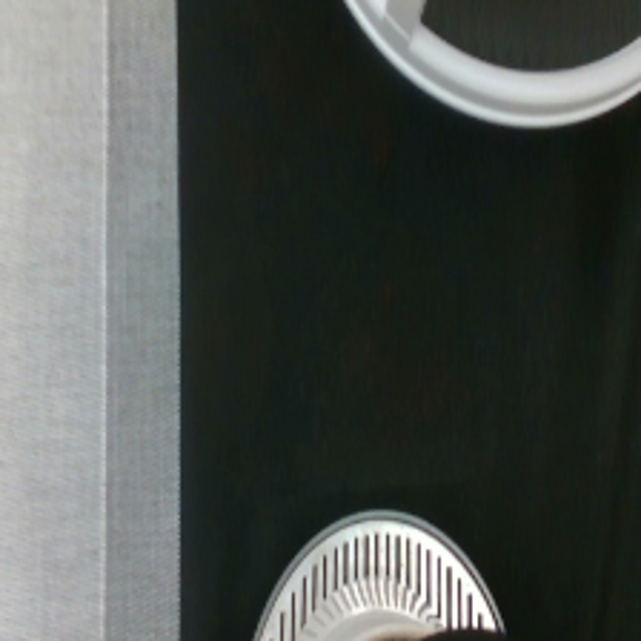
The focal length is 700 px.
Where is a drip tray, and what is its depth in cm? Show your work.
Location: (373, 576)
Opposite edges: (284, 576), (479, 576)
Apparent span = 479 − 284 = 195 px
Actual span ≈ 10.7 cm
Distance from the camera = focal length × actual span / apparent span = 700 × 10.7 / 195 = 38.4 cm
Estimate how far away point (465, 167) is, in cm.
43.6
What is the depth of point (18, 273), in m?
0.411
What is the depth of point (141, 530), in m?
0.402
